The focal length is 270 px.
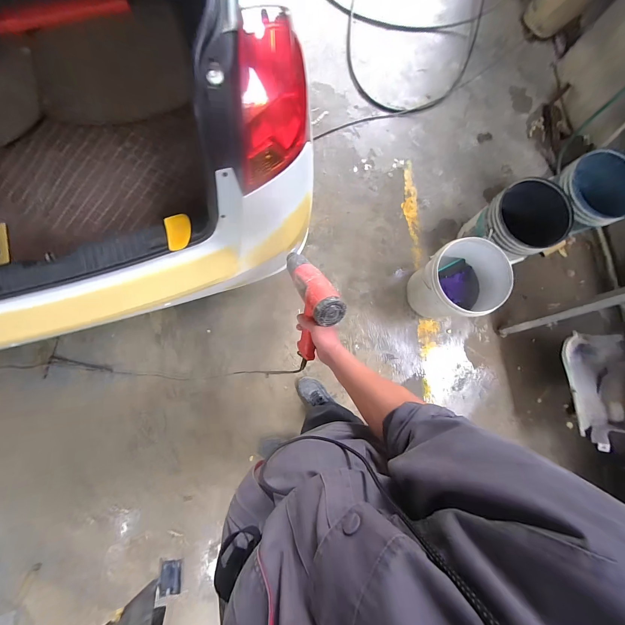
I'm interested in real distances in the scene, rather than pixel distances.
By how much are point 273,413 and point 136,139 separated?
4.035ft

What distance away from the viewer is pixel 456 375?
1412mm

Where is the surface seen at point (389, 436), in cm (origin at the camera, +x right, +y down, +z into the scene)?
(10.7, 17.3, 37.6)

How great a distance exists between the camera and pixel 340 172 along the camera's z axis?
1503 millimetres

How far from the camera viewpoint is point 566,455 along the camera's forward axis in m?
1.407

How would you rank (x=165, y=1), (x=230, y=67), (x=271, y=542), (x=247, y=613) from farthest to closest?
(x=165, y=1)
(x=230, y=67)
(x=271, y=542)
(x=247, y=613)

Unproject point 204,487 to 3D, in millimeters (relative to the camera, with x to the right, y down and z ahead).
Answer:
(-508, 825, 1275)

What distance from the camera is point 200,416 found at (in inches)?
52.79

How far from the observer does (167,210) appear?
0.898 meters

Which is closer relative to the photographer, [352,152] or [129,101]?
[129,101]

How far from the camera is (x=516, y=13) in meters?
1.546

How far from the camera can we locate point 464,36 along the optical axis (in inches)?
63.56

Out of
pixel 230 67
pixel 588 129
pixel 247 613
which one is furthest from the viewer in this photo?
pixel 588 129

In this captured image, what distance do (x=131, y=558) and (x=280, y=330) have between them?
122.6cm

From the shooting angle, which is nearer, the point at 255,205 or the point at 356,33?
the point at 255,205

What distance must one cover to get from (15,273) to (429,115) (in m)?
1.986

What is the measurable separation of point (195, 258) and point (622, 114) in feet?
6.868

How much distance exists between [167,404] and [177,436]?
16.0 centimetres

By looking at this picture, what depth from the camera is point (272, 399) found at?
134.7 centimetres

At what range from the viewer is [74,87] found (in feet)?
2.846

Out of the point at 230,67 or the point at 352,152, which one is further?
the point at 352,152

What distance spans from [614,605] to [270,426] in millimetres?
1324

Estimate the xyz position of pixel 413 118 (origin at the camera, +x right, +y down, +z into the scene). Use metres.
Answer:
(0.588, -1.133, 1.574)
